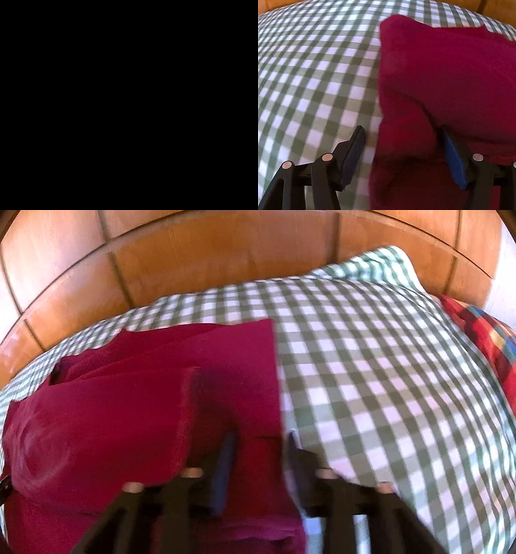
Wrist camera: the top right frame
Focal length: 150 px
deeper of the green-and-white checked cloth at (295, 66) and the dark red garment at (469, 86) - The green-and-white checked cloth
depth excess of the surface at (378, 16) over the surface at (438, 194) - 12 cm
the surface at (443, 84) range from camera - 10 cm
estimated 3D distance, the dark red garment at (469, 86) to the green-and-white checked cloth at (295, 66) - 20 cm
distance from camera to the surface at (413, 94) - 11 cm
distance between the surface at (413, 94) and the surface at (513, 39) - 29 cm
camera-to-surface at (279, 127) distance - 12 cm
